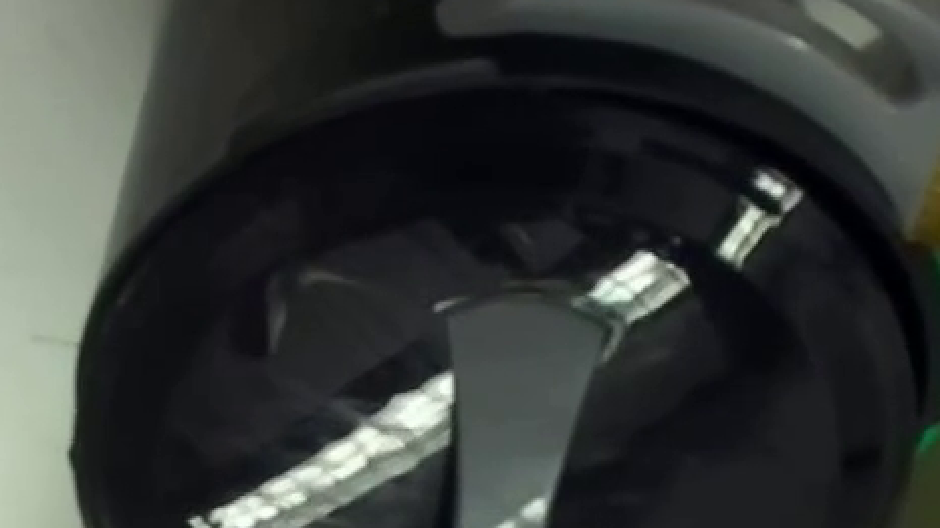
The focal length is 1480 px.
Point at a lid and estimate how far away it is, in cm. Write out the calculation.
Pixel: (497, 432)
Edge pixels: (82, 358), (899, 491)
Apparent size = sqrt((899 - 82)^2 + (491 - 358)^2) = 828 px
Physical size ≈ 10.8 cm
Depth = focal length * physical size / apparent size = 1480 * 10.8 / 828 = 19.3 cm
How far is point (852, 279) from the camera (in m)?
0.18
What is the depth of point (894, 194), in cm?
17.5
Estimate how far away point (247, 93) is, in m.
0.17
